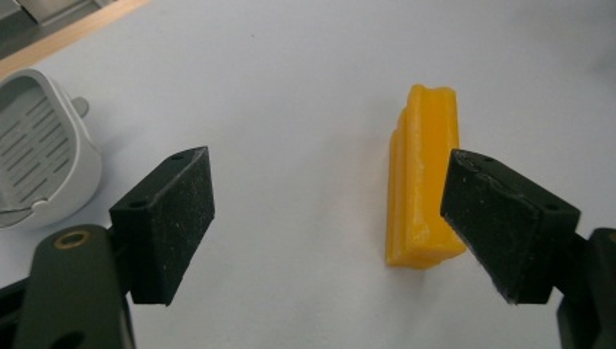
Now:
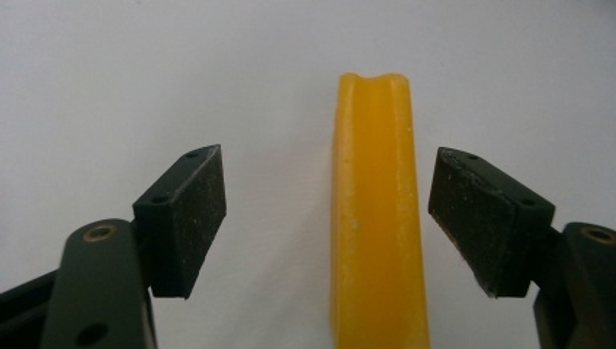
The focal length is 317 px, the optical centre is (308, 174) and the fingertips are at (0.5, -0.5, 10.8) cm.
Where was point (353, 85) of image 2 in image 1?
[420, 94]
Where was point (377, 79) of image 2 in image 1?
[436, 90]
